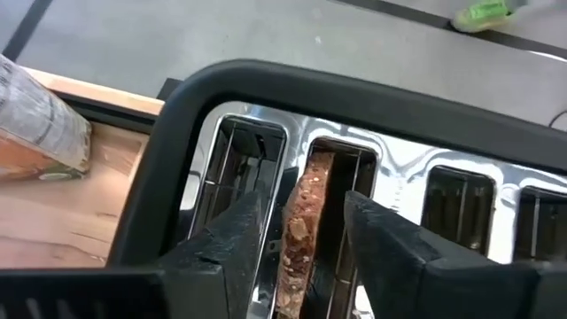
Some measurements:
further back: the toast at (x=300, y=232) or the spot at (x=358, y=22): the spot at (x=358, y=22)
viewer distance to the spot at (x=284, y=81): 137 millimetres
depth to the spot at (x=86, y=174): 302 millimetres
